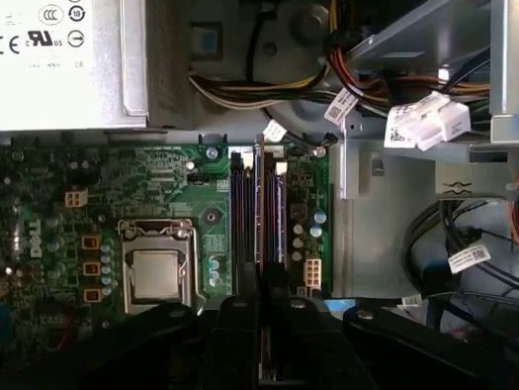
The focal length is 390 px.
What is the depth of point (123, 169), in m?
0.264
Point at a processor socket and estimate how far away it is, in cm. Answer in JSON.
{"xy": [160, 253], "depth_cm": 26.3}
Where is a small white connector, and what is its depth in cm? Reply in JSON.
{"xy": [434, 120], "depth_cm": 14.7}
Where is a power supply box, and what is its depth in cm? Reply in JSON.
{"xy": [49, 21], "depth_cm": 11.8}
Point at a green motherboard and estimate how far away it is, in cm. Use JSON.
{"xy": [65, 212], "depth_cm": 26.5}
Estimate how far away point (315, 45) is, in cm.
27.0
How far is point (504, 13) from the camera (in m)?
0.112
